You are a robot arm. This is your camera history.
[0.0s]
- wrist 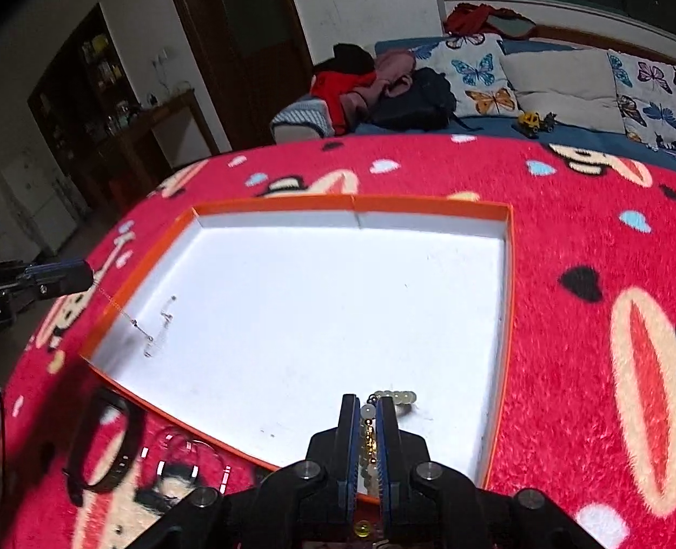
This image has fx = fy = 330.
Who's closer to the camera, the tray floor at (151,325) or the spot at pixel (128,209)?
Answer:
tray floor at (151,325)
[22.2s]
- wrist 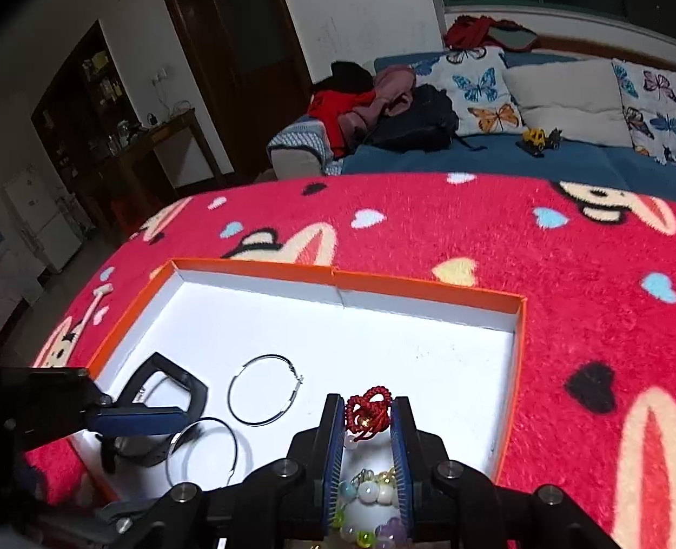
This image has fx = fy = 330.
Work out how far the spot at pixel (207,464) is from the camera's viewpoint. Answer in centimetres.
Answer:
16.2
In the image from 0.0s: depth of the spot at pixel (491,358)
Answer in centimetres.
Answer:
15.8
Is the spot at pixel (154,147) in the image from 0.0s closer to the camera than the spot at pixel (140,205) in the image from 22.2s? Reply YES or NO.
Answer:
NO
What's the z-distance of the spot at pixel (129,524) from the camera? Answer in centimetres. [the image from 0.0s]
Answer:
13.1
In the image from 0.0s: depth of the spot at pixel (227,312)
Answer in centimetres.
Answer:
23.7
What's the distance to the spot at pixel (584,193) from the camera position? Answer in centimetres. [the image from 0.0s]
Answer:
23.8
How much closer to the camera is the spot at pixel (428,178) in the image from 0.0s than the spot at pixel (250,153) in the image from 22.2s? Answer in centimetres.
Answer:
217.8
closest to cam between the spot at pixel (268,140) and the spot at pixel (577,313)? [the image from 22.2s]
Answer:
spot at pixel (577,313)
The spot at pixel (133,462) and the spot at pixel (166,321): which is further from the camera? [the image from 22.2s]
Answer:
spot at pixel (166,321)
